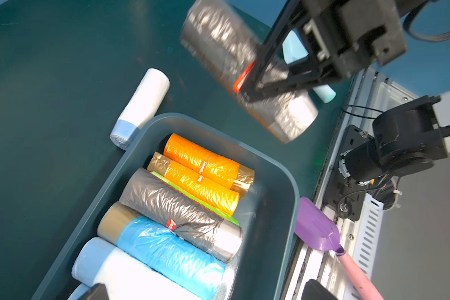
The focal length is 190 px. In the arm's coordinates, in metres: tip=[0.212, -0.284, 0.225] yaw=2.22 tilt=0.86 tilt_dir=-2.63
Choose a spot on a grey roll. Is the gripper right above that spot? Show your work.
Grey roll: at (148, 196)
Spot straight below the gripper: (185, 270)
Error right in the picture ≈ -0.047 m
Error up in the picture ≈ 0.074 m
Picture right, in the arm's axes = (cos(yaw), sin(yaw)) = (cos(2.22), sin(2.22)) = (-0.605, 0.797)
Picture up, in the arm's axes = (-sin(yaw), cos(yaw)) = (-0.797, -0.605)
Move = error right × picture right + error up × picture up = -0.047 × (-0.605, 0.797) + 0.074 × (-0.797, -0.605) = (-0.031, -0.082) m
Target = tip + move = (0.212, -0.284) + (-0.031, -0.082) = (0.181, -0.366) m
Distance to move = √((-0.031)² + (-0.082)²) = 0.088 m
Lined up (within 0.02 m)? 0.088 ≥ 0.02, so no
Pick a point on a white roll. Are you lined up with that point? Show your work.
White roll: at (148, 96)
Spot straight below the gripper: (185, 270)
Error right in the picture ≈ -0.070 m
Error up in the picture ≈ 0.255 m
Picture right, in the arm's axes = (cos(yaw), sin(yaw)) = (cos(2.22), sin(2.22)) = (-0.605, 0.797)
Picture up, in the arm's axes = (-sin(yaw), cos(yaw)) = (-0.797, -0.605)
Move = error right × picture right + error up × picture up = -0.070 × (-0.605, 0.797) + 0.255 × (-0.797, -0.605) = (-0.161, -0.210) m
Target = tip + move = (0.212, -0.284) + (-0.161, -0.210) = (0.051, -0.494) m
Distance to move = √((-0.161)² + (-0.210)²) = 0.265 m
Lined up (within 0.02 m)? 0.265 ≥ 0.02, so no
